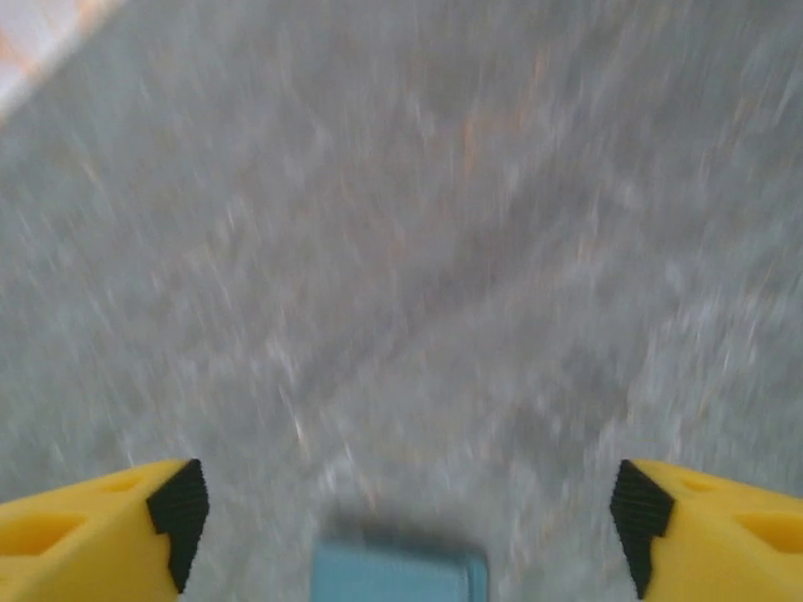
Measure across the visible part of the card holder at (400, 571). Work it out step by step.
Actual span ≈ 8.0 cm
Opposite edges: (314, 567), (487, 567)
Span in the image = 487 - 314 = 173 px
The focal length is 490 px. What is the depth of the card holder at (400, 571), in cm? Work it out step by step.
Depth = focal length * actual span / span in the image = 490 * 8.0 / 173 = 22.7 cm
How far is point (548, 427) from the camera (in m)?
0.212
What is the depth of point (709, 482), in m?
0.079
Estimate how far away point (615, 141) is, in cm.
22.0
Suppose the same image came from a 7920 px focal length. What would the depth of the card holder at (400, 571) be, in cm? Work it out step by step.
Depth = focal length * actual span / span in the image = 7920 * 8.0 / 173 = 366.2 cm
